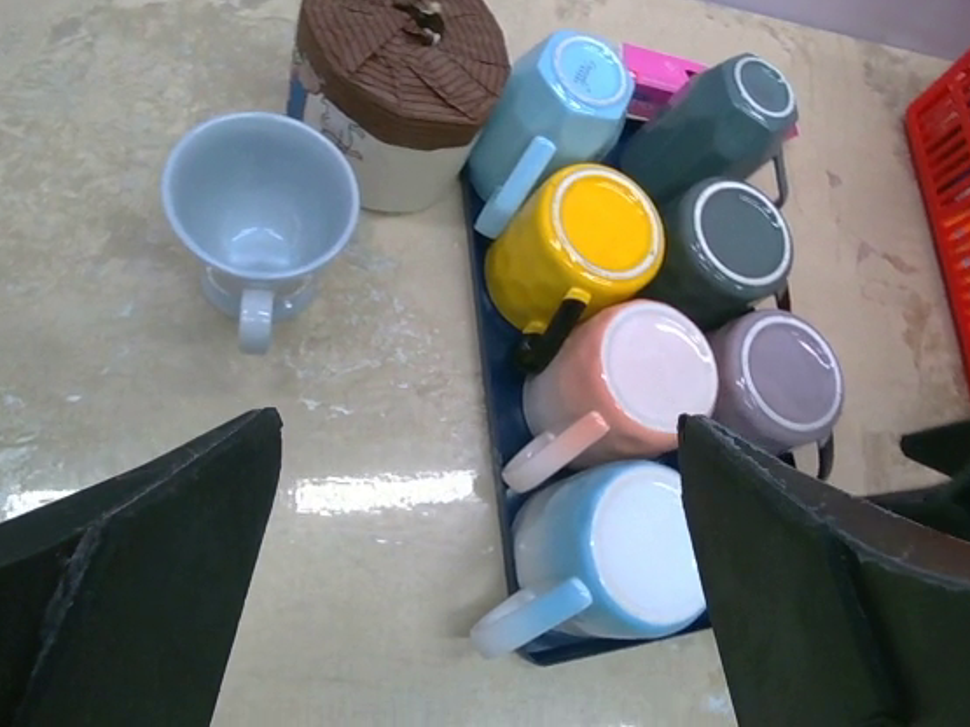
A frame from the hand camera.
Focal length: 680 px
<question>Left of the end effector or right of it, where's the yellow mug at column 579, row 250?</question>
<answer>Right.</answer>
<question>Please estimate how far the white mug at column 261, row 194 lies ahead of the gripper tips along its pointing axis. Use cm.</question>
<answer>Roughly 20.0 centimetres.</answer>
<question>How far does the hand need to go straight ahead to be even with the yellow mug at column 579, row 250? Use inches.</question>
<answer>Roughly 7.6 inches.</answer>
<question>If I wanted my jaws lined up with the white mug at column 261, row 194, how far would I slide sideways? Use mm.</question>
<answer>121 millimetres to the left.</answer>
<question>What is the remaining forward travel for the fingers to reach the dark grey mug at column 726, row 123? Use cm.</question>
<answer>Roughly 29.4 centimetres.</answer>
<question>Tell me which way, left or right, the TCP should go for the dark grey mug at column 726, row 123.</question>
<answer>Right.</answer>
